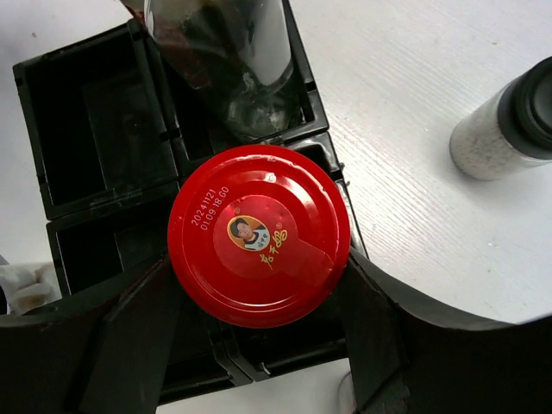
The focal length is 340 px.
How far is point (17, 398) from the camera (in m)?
0.054
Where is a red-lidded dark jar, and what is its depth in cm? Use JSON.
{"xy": [260, 230], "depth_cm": 12.1}
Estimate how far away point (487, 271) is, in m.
0.301
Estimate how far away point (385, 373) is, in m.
0.080
